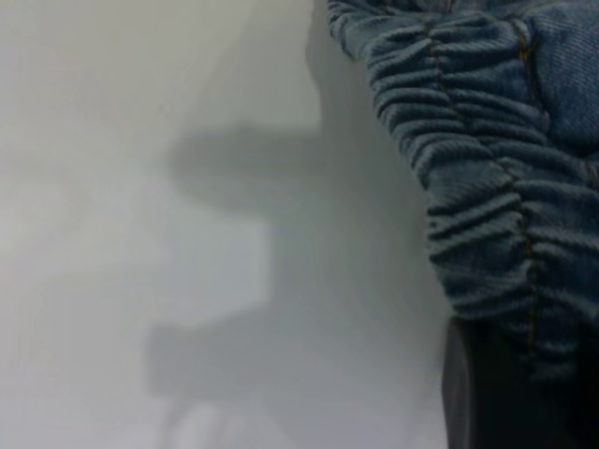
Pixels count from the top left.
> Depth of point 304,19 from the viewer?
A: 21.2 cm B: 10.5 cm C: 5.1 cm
A
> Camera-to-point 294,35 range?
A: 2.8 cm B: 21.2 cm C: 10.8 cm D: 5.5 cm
B
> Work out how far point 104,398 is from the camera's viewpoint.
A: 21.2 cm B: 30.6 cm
A
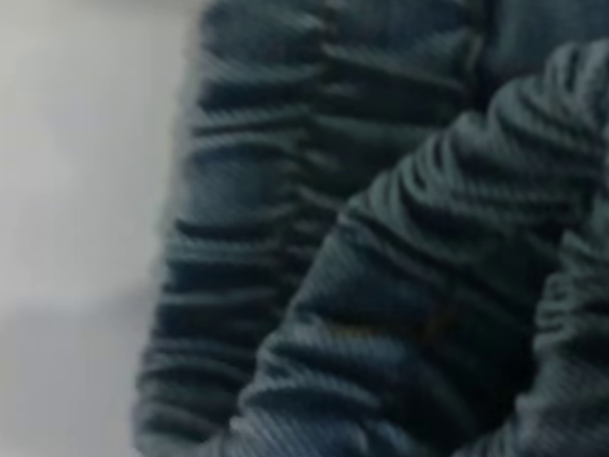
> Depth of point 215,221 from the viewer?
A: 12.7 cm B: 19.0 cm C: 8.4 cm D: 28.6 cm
B
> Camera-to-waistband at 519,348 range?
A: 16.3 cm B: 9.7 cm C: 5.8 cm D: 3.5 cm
A
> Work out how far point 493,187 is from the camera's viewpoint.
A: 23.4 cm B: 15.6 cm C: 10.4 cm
B
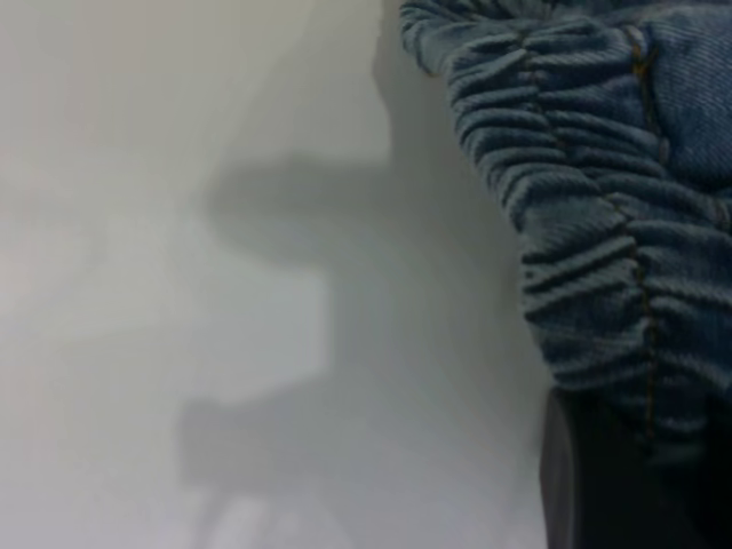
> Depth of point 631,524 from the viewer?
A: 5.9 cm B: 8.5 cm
B
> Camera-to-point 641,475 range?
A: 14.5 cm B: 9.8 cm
B
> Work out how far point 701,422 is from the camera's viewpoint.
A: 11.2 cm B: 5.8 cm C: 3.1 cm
A
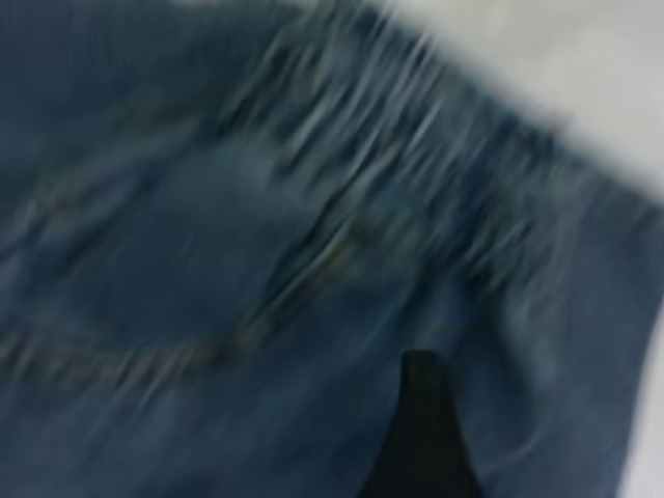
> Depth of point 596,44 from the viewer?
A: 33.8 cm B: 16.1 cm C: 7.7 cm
A
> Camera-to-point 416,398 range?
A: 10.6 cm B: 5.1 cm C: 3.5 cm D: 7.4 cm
A
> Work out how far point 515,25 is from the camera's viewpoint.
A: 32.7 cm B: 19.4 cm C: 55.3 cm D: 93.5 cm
A
